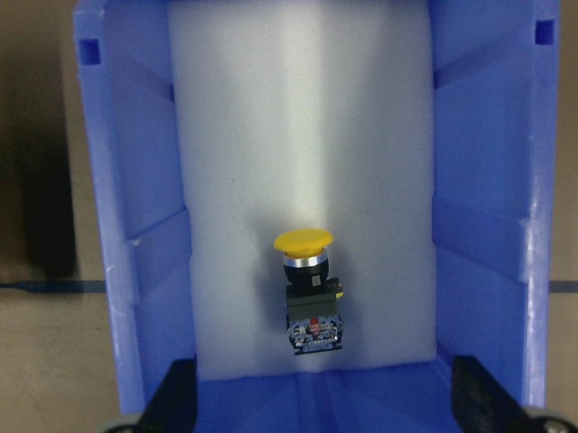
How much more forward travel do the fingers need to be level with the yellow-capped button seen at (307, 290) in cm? 10.8 cm
